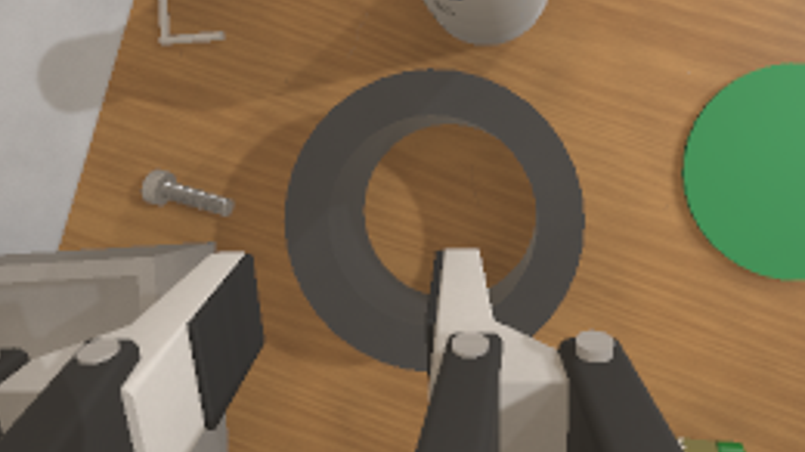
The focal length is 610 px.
| remaining stroke from the jaw tips to the roll of tape near (x=342, y=230) | 12.2 centimetres |
| required lateral move for the bolt near (x=190, y=196) | Left |
| gap fingertips the coaster near (x=797, y=171) | 21.1 centimetres |
| forward gap from the fingertips along the gripper's axis to the bolt near (x=190, y=196) | 15.3 centimetres |
